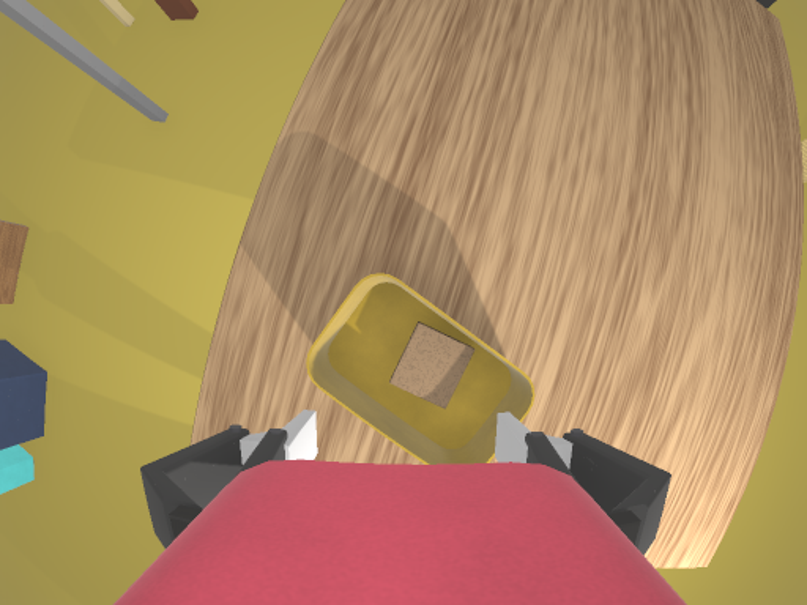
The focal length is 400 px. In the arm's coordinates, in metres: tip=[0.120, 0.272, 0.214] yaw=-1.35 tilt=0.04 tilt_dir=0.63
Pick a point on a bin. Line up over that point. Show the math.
Bin: pixel (394, 410)
Going straight down, the gripper lands at: (410, 368)
Gap right in the picture ~ -0.015 m
Gap up in the picture ~ -0.049 m
Picture right, in the arm's axes = (cos(yaw), sin(yaw)) = (cos(-1.35), sin(-1.35)) = (0.219, -0.976)
Picture up, in the arm's axes = (-sin(yaw), cos(yaw)) = (0.976, 0.219)
Move = gap right * picture right + gap up * picture up = -0.015 * (0.219, -0.976) + (-0.049) * (0.976, 0.219) = (-0.051, 0.004) m
Target = tip + move = (0.120, 0.272) + (-0.051, 0.004) = (0.069, 0.276) m
Length of the move = sqrt((-0.051)**2 + 0.004**2) = 0.051 m
Lined up before moving (within 0.02 m)? 0.051 >= 0.02, so no
